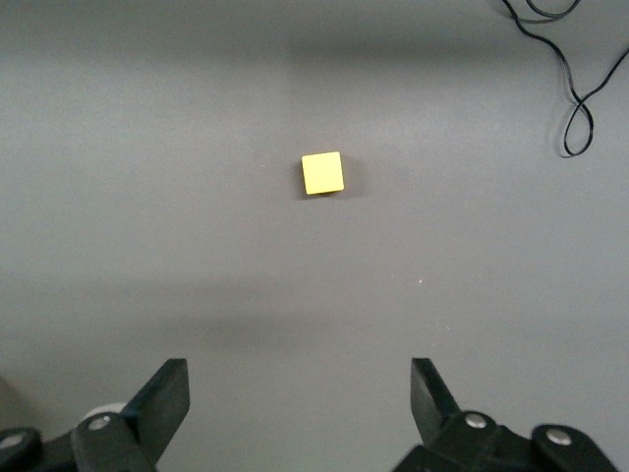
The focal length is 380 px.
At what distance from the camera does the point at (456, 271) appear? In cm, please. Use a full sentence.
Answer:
The estimated depth of the point at (456, 271) from the camera is 56.7 centimetres.
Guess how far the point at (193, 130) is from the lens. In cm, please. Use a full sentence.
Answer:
The depth of the point at (193, 130) is 54.1 centimetres.
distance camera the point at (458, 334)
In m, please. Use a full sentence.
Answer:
Along the camera's viewing axis, the point at (458, 334) is 0.583 metres out.
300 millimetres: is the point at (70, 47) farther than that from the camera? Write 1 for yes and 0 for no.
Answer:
1
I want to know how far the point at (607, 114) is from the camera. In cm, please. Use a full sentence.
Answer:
Seen from the camera, the point at (607, 114) lies at a depth of 52.4 centimetres.
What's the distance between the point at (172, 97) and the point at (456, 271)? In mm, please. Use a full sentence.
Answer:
distance from the point at (172, 97) to the point at (456, 271) is roughly 482 millimetres
